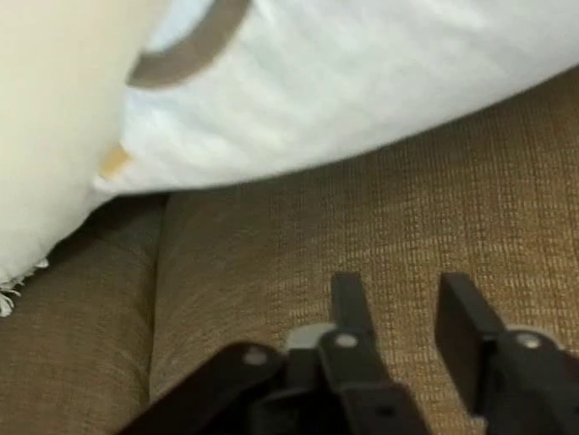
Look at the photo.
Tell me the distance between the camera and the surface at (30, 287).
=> 71.0 cm
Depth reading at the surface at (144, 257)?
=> 73.9 cm
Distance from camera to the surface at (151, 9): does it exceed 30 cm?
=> Yes
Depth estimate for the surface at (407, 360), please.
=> 45.9 cm
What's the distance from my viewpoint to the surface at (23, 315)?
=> 69.0 cm
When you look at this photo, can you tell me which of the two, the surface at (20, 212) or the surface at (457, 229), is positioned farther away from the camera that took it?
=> The surface at (20, 212)
